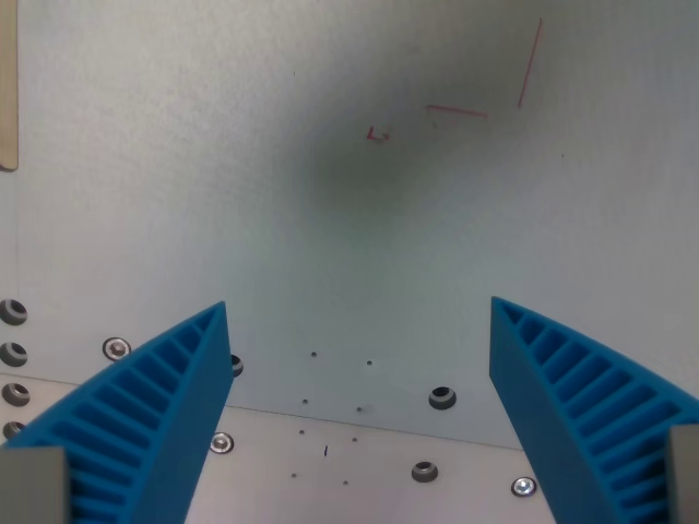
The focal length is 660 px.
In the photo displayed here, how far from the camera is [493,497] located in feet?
1.452

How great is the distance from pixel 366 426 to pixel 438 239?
13.3 centimetres

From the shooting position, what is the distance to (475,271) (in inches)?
15.27

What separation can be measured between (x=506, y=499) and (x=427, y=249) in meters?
0.185

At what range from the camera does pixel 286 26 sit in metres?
0.341

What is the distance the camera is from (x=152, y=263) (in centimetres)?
38.9

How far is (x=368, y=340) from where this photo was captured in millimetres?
404

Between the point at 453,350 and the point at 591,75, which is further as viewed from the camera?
the point at 453,350

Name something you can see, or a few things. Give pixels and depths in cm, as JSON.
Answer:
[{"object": "pale wooden strip", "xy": [9, 87], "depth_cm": 35.4}]

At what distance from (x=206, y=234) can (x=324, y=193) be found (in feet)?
0.239

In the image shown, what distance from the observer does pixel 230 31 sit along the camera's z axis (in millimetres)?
342

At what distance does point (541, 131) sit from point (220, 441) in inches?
10.77

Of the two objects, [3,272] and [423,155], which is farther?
[3,272]

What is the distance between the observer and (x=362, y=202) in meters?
0.374

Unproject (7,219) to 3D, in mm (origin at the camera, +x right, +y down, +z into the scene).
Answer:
(-198, -28, 382)

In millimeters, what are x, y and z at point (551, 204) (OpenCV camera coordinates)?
(111, -36, 373)

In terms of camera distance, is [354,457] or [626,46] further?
[354,457]

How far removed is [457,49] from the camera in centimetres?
34.4
